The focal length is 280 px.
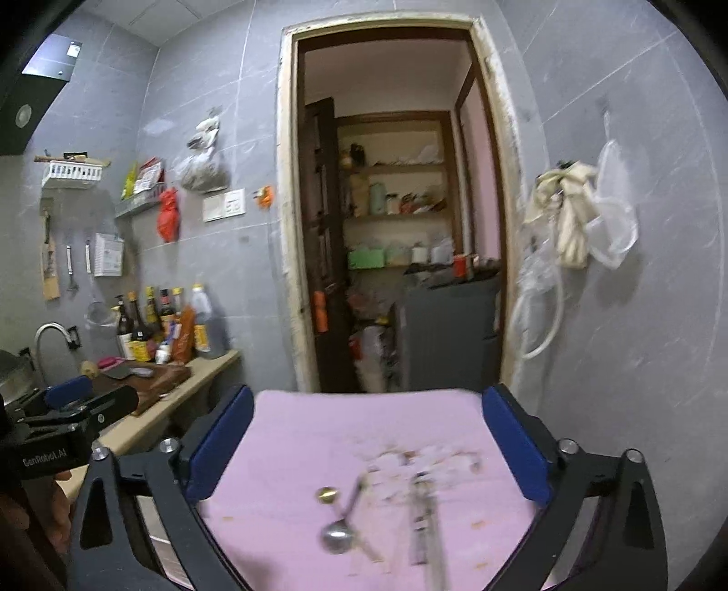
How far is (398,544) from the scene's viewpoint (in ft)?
0.794

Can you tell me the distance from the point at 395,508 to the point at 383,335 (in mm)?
1573

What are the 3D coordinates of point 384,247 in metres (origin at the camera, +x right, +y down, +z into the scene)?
(0.141, -0.460, 2.115)

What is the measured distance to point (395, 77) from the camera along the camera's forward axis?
1.546 meters

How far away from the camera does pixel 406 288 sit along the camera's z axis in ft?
3.906

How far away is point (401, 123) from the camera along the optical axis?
5.904 feet

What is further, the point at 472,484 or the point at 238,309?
the point at 238,309

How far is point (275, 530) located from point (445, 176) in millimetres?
2167

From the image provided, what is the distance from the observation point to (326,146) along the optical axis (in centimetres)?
150.2

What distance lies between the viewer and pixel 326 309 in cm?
166.8

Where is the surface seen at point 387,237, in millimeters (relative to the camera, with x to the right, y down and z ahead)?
(166, -537, 2102)

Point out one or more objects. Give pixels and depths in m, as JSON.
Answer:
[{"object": "spoon", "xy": [337, 537], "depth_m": 0.258}]

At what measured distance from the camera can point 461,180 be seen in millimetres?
1784

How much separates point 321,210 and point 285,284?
865 mm

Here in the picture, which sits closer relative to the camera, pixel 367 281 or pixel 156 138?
pixel 156 138

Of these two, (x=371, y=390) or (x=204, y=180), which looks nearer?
(x=204, y=180)

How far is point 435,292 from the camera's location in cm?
117.3

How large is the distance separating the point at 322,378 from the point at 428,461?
700 millimetres
